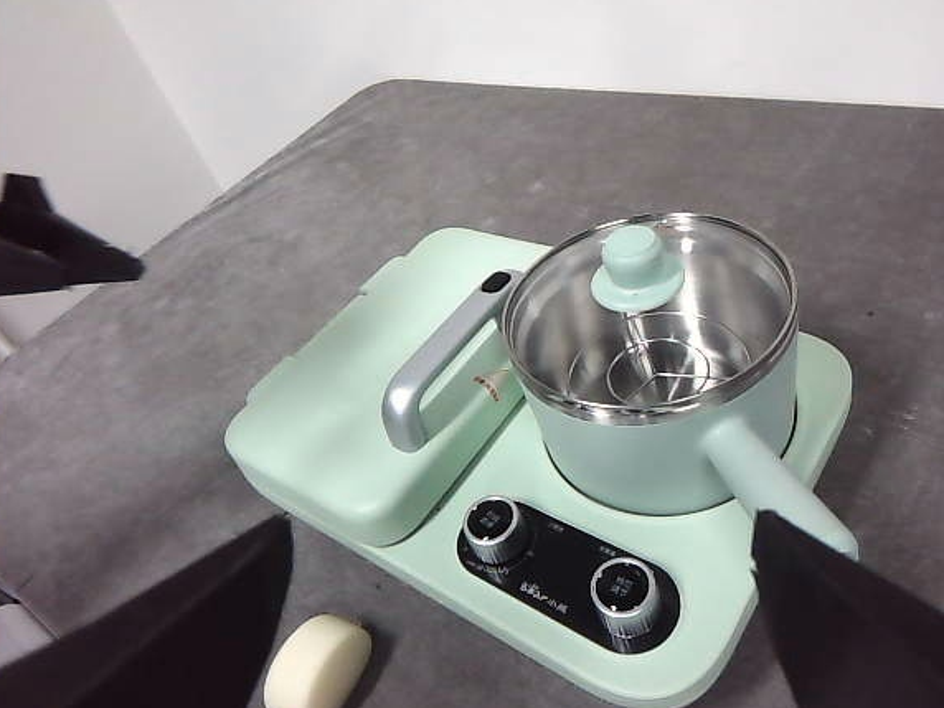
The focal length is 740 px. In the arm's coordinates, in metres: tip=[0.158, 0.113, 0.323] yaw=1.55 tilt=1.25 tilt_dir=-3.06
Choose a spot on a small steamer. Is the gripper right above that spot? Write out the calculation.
Small steamer: pixel (674, 446)
Where the gripper would land: below the picture
Offset right in the picture ≈ 0.024 m
Offset up in the picture ≈ 0.178 m
Picture right, in the arm's axes = (cos(yaw), sin(yaw)) = (cos(1.55), sin(1.55)) = (0.021, 1.000)
Picture up, in the arm's axes = (-sin(yaw), cos(yaw)) = (-1.000, 0.021)
Move = offset right · picture right + offset up · picture up = 0.024 · (0.021, 1.000) + 0.178 · (-1.000, 0.021) = (-0.177, 0.028) m
Goal = tip + move = (0.158, 0.113) + (-0.177, 0.028) = (-0.019, 0.141) m
Distance to move = √((-0.177)² + 0.028²) = 0.179 m
Lined up (within 0.02 m)? 0.179 ≥ 0.02, so no
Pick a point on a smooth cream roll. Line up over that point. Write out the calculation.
Smooth cream roll: pixel (319, 670)
Where the gripper would land: below the picture
Offset right in the picture ≈ -0.193 m
Offset up in the picture ≈ 0.130 m
Picture right, in the arm's axes = (cos(yaw), sin(yaw)) = (cos(1.55), sin(1.55)) = (0.021, 1.000)
Picture up, in the arm's axes = (-sin(yaw), cos(yaw)) = (-1.000, 0.021)
Move = offset right · picture right + offset up · picture up = -0.193 · (0.021, 1.000) + 0.130 · (-1.000, 0.021) = (-0.134, -0.190) m
Goal = tip + move = (0.158, 0.113) + (-0.134, -0.190) = (0.024, -0.077) m
Distance to move = √((-0.134)² + (-0.190)²) = 0.232 m
Lined up to begin with (within 0.02 m)? 0.232 ≥ 0.02, so no
